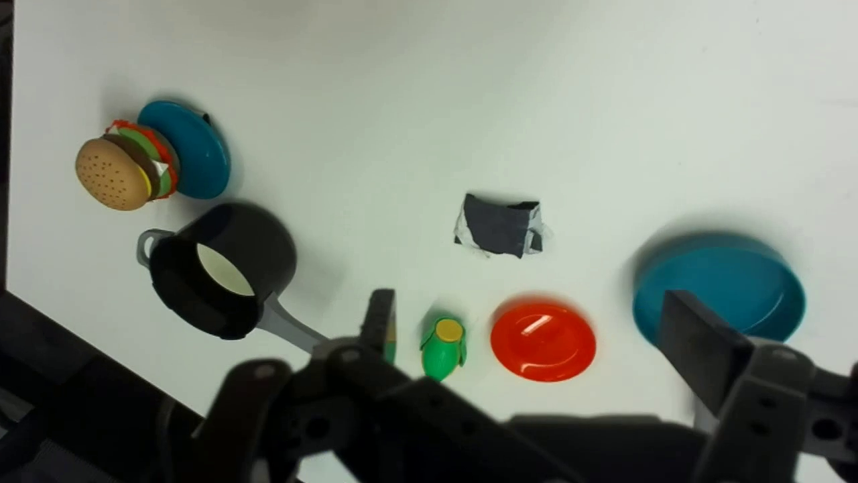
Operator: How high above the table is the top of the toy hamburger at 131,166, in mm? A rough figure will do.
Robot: 67 mm
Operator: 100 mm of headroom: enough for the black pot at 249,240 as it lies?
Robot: yes
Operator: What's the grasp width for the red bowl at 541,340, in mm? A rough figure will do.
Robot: 95 mm
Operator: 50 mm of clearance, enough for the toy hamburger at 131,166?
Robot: no
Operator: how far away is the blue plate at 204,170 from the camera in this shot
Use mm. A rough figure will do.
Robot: 464 mm
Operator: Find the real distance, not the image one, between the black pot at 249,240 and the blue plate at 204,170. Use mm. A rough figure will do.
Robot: 83 mm
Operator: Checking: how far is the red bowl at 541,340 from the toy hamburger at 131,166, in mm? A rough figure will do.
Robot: 396 mm
